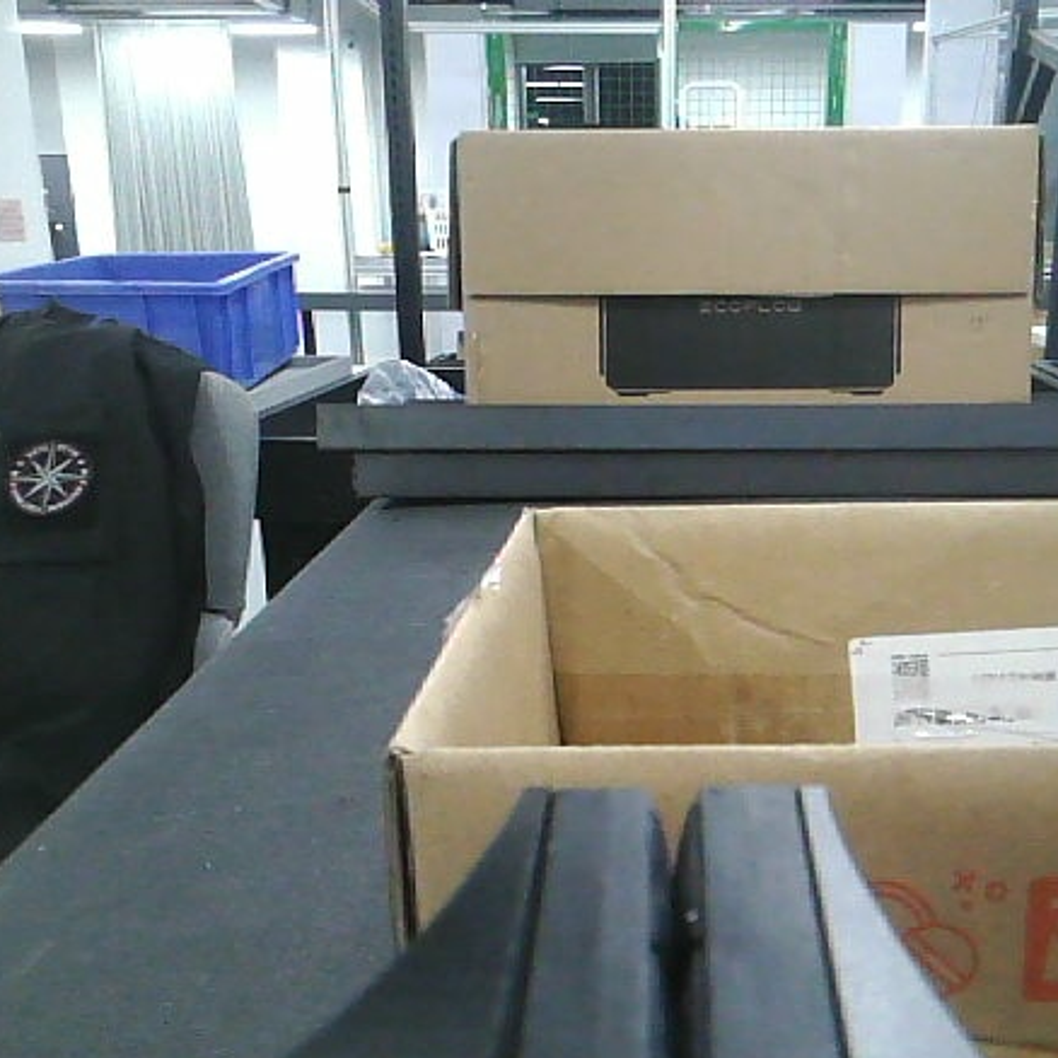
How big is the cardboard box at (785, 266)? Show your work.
Physical span: about 46.8 cm
Edge pixels: (462, 269), (1032, 265)
Span in the image = sqrt((1032 - 462)^2 + (269 - 265)^2) = 570 px
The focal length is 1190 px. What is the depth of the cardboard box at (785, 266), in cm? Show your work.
Depth = focal length * physical span / span in the image = 1190 * 46.8 / 570 = 97.7 cm
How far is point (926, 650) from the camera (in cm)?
34.1
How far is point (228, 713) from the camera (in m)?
0.601
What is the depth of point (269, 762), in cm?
54.4
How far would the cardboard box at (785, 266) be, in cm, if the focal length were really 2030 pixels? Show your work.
Depth = focal length * physical span / span in the image = 2030 * 46.8 / 570 = 166.7 cm
